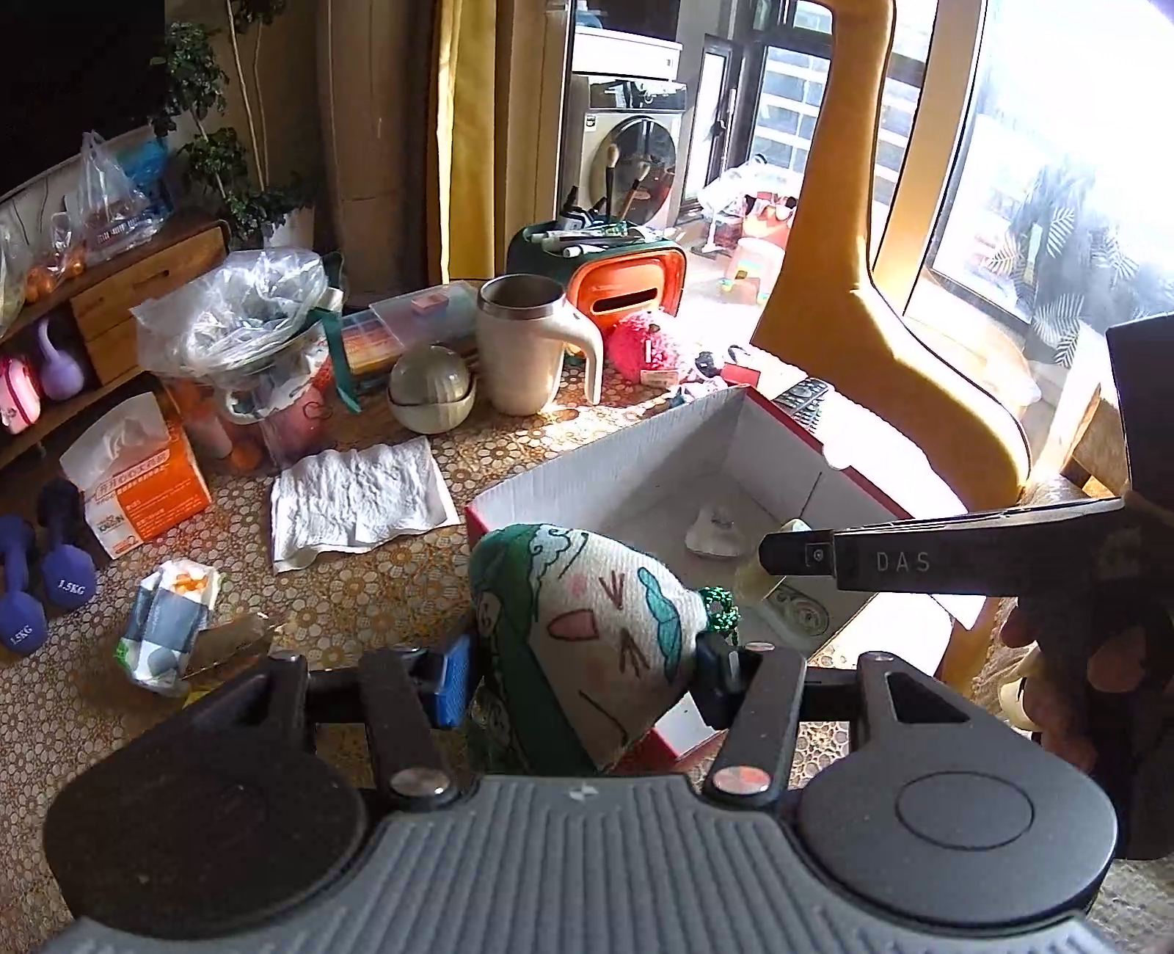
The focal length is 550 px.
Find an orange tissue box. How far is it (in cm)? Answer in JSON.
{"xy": [139, 478], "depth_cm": 39.1}
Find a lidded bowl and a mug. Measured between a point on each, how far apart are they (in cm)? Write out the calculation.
Lidded bowl: pixel (430, 388), depth ≈ 50.9 cm
Mug: pixel (529, 352), depth ≈ 53.0 cm
Gap in the image plane ≈ 10.1 cm
Depth gap = 53.0 - 50.9 = 2.1 cm
Total distance = √(gap in the image plane² + depth gap²) = √(10.1² + 2.1²) = 10.3 cm
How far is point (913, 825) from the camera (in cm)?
4.6
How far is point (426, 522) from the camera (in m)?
0.468
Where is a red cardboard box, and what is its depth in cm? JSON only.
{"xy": [557, 483], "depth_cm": 40.0}
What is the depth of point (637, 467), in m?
0.452
